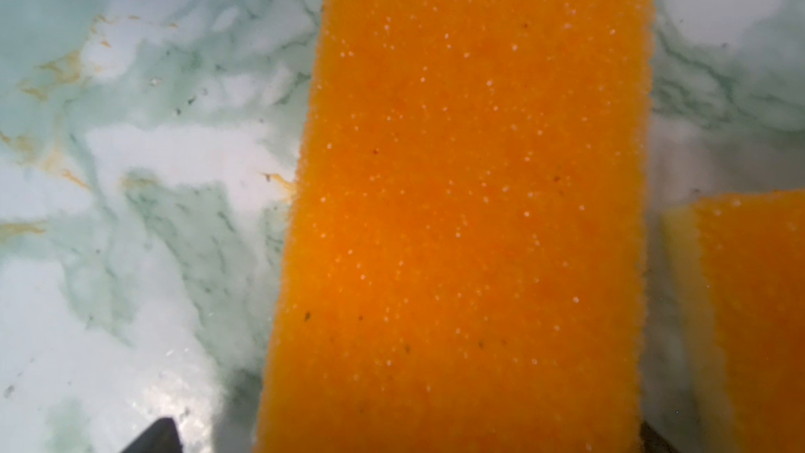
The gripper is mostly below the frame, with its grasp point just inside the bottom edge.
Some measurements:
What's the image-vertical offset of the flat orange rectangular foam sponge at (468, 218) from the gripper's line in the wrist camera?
38 mm up
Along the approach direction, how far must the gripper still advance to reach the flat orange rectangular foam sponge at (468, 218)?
about 20 mm
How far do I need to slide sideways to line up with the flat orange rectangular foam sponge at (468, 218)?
18 mm to the right
